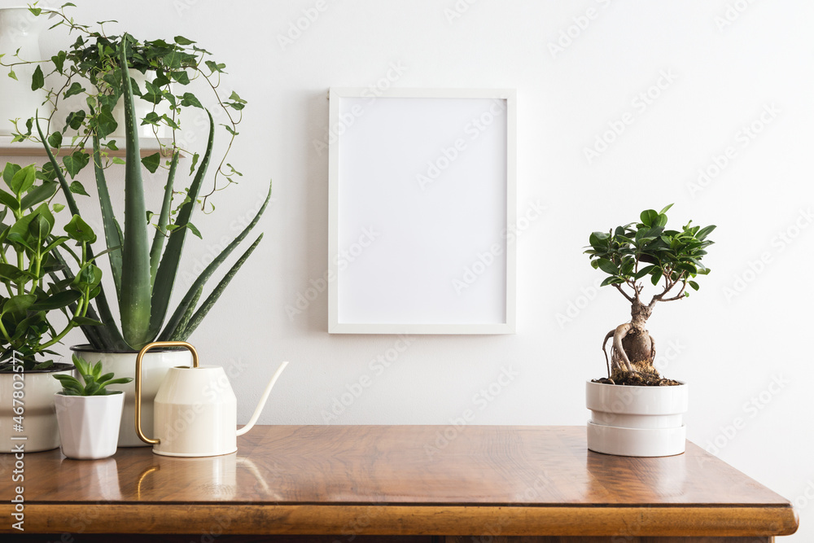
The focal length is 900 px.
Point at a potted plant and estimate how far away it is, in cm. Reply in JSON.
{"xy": [629, 365], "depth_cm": 132.8}
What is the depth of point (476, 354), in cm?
167.2
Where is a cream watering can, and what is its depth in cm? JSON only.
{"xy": [194, 408], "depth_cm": 126.7}
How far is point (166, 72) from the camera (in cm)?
154.9
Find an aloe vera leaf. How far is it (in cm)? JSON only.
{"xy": [133, 233], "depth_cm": 130.4}
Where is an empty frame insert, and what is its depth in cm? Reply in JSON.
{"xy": [420, 212], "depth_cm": 165.9}
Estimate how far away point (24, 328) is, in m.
1.27
